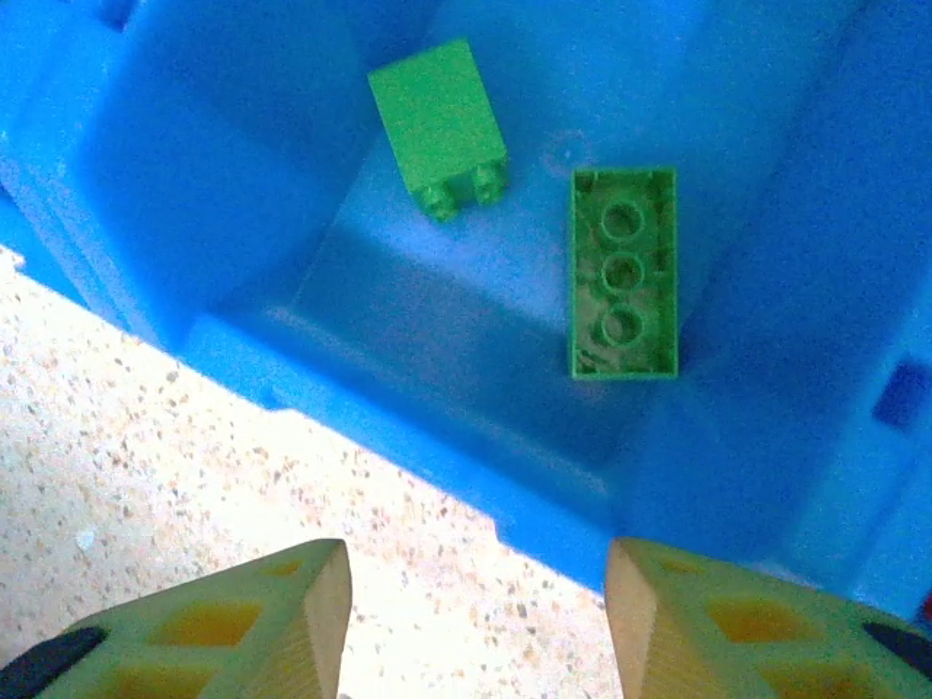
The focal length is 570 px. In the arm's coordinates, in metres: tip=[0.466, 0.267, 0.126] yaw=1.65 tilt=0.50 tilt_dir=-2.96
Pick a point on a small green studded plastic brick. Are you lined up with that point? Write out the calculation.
Small green studded plastic brick: pixel (431, 98)
Going straight down, the gripper lands at: (487, 498)
Gap right in the image ≈ -0.015 m
Gap up in the image ≈ 0.113 m
Image right, in the arm's axes = (cos(yaw), sin(yaw)) = (cos(1.65), sin(1.65)) = (-0.079, 0.997)
Image up, in the arm's axes = (-sin(yaw), cos(yaw)) = (-0.997, -0.079)
Move = gap right * image right + gap up * image up = -0.015 * (-0.079, 0.997) + 0.113 * (-0.997, -0.079) = (-0.111, -0.024) m
Goal = tip + move = (0.466, 0.267) + (-0.111, -0.024) = (0.355, 0.243) m
Distance to move = sqrt((-0.111)^2 + (-0.024)^2) = 0.114 m
Lined up (within 0.02 m)? 0.114 >= 0.02, so no
